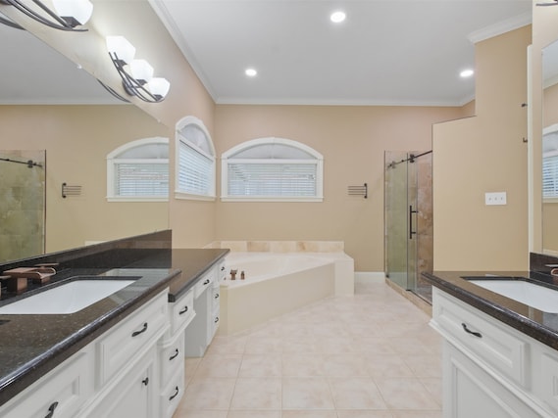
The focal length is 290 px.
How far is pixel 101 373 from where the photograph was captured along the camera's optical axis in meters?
0.86

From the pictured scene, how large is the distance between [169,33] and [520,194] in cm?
356

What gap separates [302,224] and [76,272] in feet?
11.3

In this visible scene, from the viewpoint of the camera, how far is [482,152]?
283 centimetres

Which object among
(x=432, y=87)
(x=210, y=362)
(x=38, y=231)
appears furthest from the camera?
(x=432, y=87)

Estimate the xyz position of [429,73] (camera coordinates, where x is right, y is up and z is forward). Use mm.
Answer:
(1895, 1707, 3683)

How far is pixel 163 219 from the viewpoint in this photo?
255 cm

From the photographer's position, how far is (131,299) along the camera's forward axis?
101 centimetres

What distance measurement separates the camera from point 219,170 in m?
4.57

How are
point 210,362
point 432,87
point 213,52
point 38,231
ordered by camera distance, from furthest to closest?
point 432,87 > point 213,52 > point 210,362 > point 38,231

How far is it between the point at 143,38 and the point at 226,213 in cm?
271

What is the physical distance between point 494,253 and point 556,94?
1737 mm

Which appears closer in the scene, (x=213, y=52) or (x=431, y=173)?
(x=213, y=52)

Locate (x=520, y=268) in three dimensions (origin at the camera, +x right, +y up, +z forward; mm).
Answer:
(2223, -550, 2680)

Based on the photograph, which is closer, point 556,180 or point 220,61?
point 556,180

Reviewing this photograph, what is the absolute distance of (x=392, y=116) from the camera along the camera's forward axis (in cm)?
461

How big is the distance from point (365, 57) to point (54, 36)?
2.92m

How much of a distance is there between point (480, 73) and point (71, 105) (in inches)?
136

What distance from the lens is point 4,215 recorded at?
3.70ft

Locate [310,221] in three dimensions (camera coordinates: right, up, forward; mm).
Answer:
(497, -199, 4615)

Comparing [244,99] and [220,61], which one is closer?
[220,61]

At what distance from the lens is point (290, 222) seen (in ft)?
15.1

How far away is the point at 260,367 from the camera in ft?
7.13
